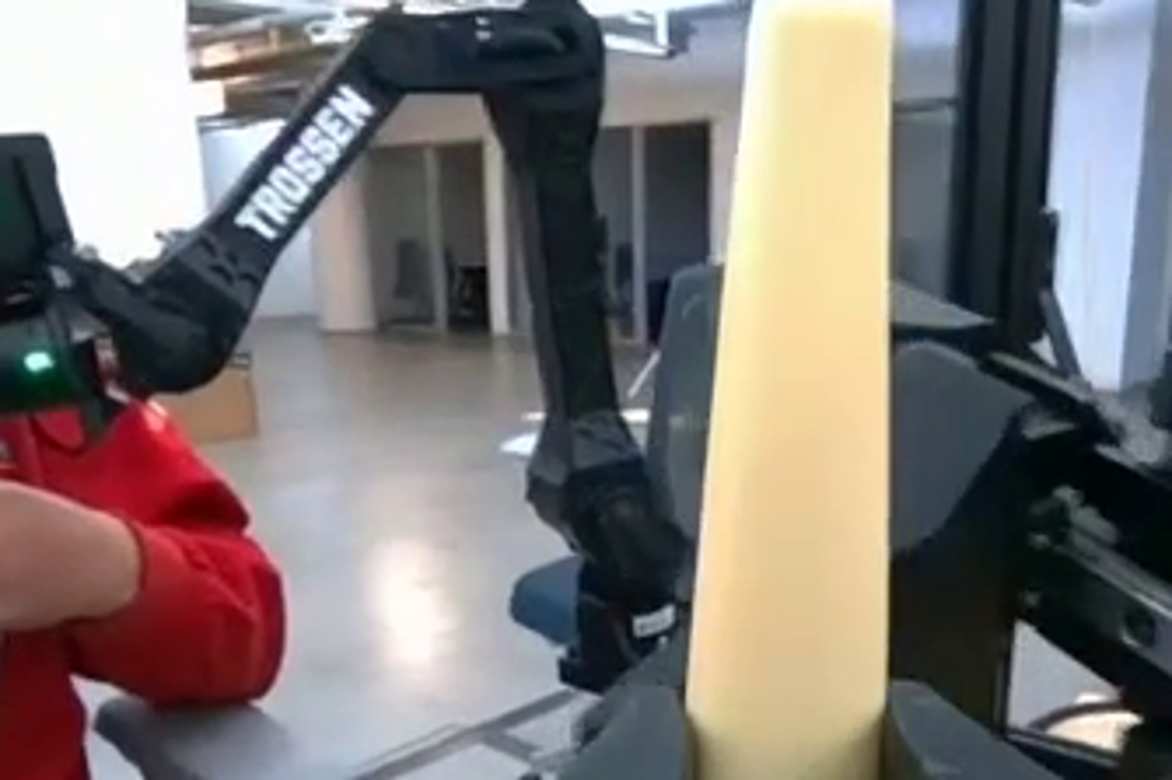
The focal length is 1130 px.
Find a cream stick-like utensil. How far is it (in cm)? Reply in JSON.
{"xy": [785, 428], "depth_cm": 10.1}
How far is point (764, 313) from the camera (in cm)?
10.1
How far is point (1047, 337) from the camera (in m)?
0.506
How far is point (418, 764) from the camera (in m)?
2.484
